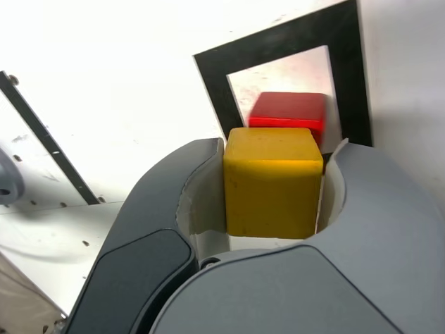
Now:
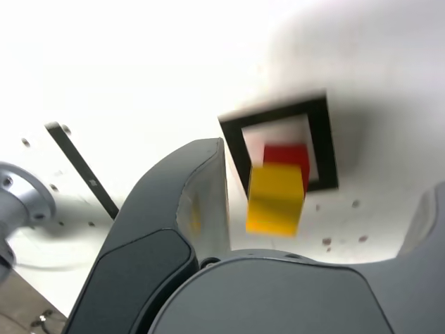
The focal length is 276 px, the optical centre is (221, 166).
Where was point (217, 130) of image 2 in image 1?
[195, 73]
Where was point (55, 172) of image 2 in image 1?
[15, 138]
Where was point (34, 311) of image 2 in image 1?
hidden
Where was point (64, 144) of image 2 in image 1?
[15, 100]
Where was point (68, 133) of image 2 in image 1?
[16, 84]
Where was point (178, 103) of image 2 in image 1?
[139, 33]
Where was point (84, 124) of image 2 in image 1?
[32, 71]
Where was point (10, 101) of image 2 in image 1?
out of view
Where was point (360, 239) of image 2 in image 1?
hidden
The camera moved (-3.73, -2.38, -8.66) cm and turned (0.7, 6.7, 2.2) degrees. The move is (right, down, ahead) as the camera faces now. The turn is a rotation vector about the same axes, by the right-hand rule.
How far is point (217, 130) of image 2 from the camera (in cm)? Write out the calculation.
Match in image 1: (195, 73)
Lens distortion: small
With the camera's turn undone = (195, 73) rotated by (-0.7, -6.7, -2.2) degrees = (159, 77)
Shift in x = 159 - 217 = -58 px
Pixels from centre = 159 - 221 = -62 px
Depth = (focal length * move right - pixels from centre * move ahead) / shift = (276 * (-3.73) - (-62) * (-8.66)) / (-58) = (-1029.48 - 536.92) / (-58) = -1566.4 / (-58) = 27.0 cm
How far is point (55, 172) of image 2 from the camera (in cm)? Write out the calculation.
Match in image 1: (15, 138)
Lens distortion: small
With the camera's turn undone = (15, 138) rotated by (-0.7, -6.7, -2.2) degrees = (-41, 148)
Shift in x = -41 - 55 = -96 px
Pixels from centre = -41 - 221 = -262 px
Depth = (focal length * move right - pixels from centre * move ahead) / shift = (276 * (-3.73) - (-262) * (-8.66)) / (-96) = (-1029.48 - 2268.92) / (-96) = -3298.4 / (-96) = 34.4 cm
